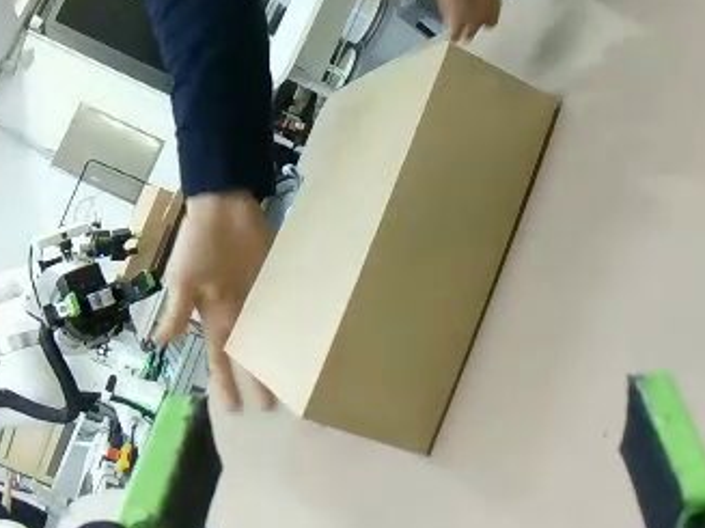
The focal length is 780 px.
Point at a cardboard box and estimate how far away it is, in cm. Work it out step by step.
Location: (369, 296)
Edge pixels: (320, 420), (463, 53)
Span in the image = √((463 - 320)² + (420 - 53)²) = 394 px
Physical span ≈ 23.7 cm
Distance from the camera = focal length · physical span / span in the image = 780 · 23.7 / 394 = 46.9 cm
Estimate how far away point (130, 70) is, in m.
5.820
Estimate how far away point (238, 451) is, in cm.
83.5
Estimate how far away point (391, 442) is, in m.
0.443
